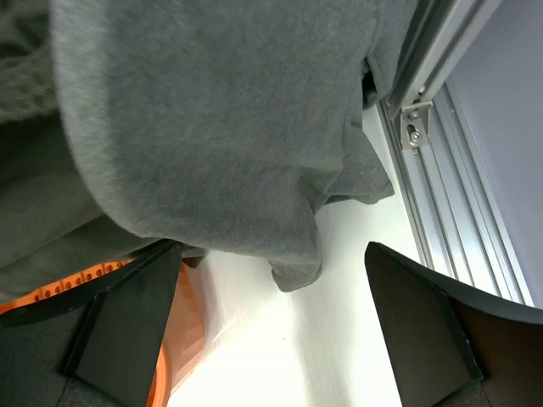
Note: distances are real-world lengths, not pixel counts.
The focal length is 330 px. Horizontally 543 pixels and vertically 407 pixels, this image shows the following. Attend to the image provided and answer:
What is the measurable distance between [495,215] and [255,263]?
11.48 inches

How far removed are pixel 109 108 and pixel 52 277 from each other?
0.472ft

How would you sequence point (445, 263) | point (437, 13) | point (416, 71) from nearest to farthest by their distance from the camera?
point (437, 13) < point (416, 71) < point (445, 263)

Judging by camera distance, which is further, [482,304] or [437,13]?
[437,13]

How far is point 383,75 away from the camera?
316 mm

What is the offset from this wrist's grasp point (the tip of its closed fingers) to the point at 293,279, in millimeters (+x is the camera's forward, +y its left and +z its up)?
(233, -23, -64)

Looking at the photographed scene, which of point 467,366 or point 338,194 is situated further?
point 338,194

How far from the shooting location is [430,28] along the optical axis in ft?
0.890

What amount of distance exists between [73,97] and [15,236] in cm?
10.6

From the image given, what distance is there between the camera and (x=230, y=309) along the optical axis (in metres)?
0.431

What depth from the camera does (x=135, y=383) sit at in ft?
0.340

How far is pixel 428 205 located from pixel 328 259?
0.136 meters

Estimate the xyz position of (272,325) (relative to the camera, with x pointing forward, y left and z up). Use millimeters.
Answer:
(421, 3, -150)

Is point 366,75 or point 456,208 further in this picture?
point 456,208

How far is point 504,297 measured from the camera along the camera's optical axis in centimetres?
37.1

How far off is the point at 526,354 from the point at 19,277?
0.711ft

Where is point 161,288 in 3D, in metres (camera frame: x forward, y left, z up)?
(0.128, 0.044, -0.032)

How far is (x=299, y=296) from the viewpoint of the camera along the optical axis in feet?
1.389

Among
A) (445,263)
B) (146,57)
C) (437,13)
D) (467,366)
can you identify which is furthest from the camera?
(445,263)

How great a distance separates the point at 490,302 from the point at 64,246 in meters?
0.200

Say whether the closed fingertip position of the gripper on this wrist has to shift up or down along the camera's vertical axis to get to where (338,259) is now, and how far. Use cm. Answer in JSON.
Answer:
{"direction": "down", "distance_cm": 4.7}

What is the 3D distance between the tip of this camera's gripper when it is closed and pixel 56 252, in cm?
12.4

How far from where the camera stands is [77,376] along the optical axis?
0.242ft

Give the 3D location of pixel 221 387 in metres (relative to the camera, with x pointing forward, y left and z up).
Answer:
(0.416, 0.068, -0.227)

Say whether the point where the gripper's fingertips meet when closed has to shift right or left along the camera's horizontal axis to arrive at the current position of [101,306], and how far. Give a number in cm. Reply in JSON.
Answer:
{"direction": "left", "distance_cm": 4.2}

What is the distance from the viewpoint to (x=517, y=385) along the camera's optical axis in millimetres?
61

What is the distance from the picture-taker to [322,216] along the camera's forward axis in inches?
17.17
